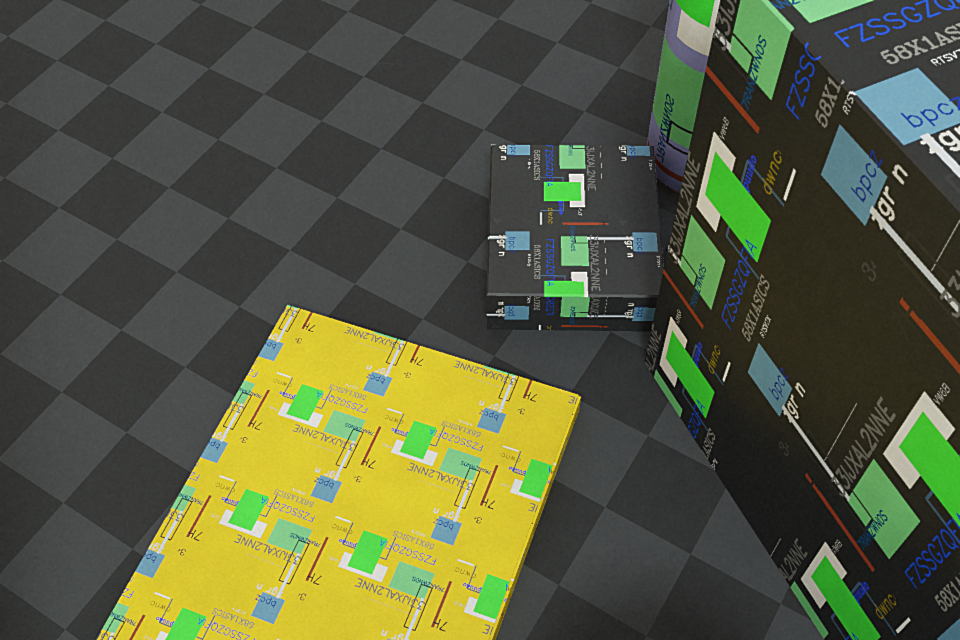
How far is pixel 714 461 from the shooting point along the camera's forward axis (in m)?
0.42

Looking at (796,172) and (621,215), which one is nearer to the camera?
(796,172)

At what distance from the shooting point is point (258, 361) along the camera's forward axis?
1.465ft

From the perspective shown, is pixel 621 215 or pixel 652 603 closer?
pixel 652 603

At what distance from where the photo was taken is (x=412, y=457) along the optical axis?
1.379 ft

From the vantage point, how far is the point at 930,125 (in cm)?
25.0

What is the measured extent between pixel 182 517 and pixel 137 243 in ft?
0.49

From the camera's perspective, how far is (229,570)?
1.299 feet

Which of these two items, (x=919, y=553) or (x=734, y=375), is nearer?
(x=919, y=553)

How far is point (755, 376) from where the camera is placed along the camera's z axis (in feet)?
1.19

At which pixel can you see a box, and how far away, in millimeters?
(573, 238), 460 millimeters

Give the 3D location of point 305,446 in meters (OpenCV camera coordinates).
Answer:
(-0.070, 0.051, 0.424)

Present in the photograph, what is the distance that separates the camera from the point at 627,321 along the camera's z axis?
1.504 ft

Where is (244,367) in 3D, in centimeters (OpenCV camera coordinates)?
(-10.2, 2.1, 45.9)

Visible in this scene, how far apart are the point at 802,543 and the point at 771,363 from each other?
0.07 metres

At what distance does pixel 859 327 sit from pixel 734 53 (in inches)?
3.30

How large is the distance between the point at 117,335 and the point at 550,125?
0.23 m

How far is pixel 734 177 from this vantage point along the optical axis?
12.77 inches
